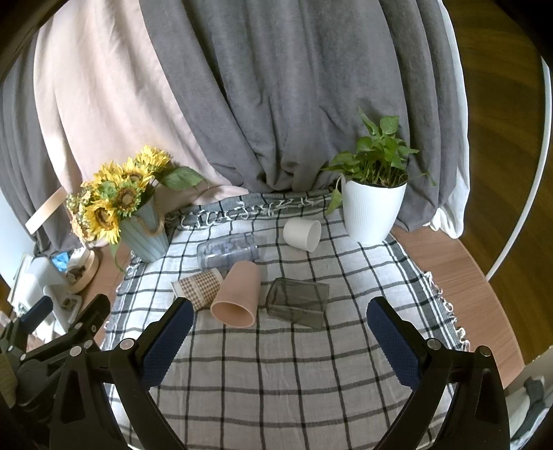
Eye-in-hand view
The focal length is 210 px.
**Question:** The spot at pixel (x=256, y=308) is how far from the camera?
1: 71 mm
2: 327 mm
3: 702 mm
4: 152 mm
**Answer:** 2: 327 mm

**Question:** the depth at the spot at pixel (x=225, y=285)?
1: 340 mm
2: 164 mm
**Answer:** 1: 340 mm

**Question:** which of the spot at pixel (x=167, y=386) and the spot at pixel (x=335, y=213) does the camera see from farther away
1: the spot at pixel (x=167, y=386)
2: the spot at pixel (x=335, y=213)
**Answer:** 2: the spot at pixel (x=335, y=213)

**Question:** I want to know how far the spot at pixel (x=112, y=240) is from the camera.
1: 328 mm
2: 640 mm
**Answer:** 1: 328 mm

**Question:** Is the spot at pixel (x=306, y=171) more remote from the camera than the spot at pixel (x=361, y=383)?
1: Yes
2: No
**Answer:** 1: Yes

**Question:** How far apart are the spot at pixel (x=112, y=240) and the spot at pixel (x=256, y=308) in real space, point to point?
1: 556 mm
2: 1735 mm
3: 315 mm
4: 982 mm
**Answer:** 3: 315 mm

